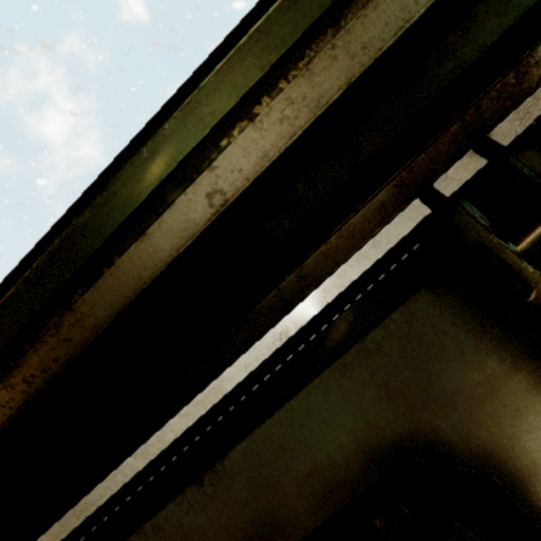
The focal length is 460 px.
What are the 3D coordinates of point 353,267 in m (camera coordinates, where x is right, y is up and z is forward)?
(0.19, 0.01, 1.09)

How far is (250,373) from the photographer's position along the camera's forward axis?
3.84ft

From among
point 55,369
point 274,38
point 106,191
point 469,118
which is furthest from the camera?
point 55,369

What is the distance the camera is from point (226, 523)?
117cm

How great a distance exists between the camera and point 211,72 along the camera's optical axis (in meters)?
0.87

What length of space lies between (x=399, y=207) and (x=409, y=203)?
0.02m

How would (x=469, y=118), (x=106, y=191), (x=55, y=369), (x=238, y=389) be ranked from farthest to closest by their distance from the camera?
(x=238, y=389)
(x=55, y=369)
(x=469, y=118)
(x=106, y=191)

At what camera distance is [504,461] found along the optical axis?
98 centimetres

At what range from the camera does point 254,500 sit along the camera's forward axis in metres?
1.15

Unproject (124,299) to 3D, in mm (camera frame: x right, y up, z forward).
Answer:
(-338, -63, 1036)

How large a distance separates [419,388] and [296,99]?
26.5 inches

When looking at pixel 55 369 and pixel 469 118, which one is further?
pixel 55 369

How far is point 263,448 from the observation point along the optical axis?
45.6 inches

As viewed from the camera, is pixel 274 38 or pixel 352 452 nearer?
pixel 274 38

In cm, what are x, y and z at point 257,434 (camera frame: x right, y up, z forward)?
(-4, -40, 117)

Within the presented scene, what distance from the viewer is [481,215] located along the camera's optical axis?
93 cm

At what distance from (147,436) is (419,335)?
72 cm

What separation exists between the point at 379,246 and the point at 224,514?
0.75 m

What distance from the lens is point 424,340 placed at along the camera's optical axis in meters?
1.06

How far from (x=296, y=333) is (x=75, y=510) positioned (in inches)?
31.0

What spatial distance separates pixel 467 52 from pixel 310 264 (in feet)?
1.79

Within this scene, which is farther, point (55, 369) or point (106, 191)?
point (55, 369)

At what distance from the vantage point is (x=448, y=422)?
1.02m
